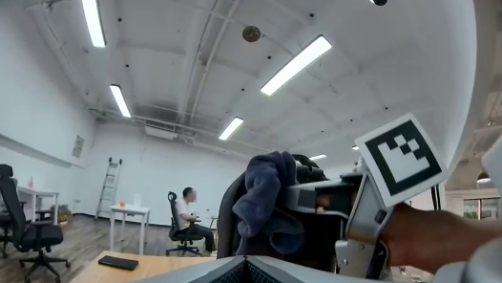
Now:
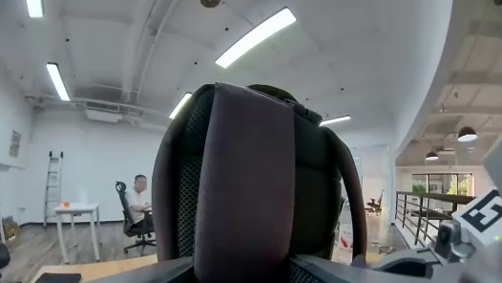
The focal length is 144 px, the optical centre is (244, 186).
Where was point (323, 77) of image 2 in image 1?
[366, 98]
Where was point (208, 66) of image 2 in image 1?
[254, 93]
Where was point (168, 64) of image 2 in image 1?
[218, 91]
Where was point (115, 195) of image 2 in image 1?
[166, 203]
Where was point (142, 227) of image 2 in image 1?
[186, 234]
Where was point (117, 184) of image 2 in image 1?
[170, 193]
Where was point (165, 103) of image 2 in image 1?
[216, 125]
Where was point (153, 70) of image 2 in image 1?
[205, 96]
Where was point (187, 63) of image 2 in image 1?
[235, 90]
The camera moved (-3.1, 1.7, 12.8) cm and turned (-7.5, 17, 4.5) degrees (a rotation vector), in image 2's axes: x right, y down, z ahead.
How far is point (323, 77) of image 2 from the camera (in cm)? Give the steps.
Match in image 1: (366, 98)
Lens distortion: too large to triangulate
Estimated depth ≈ 278.7 cm
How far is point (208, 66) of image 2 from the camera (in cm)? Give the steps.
Match in image 1: (254, 93)
Lens distortion: too large to triangulate
Estimated depth ≈ 259.5 cm
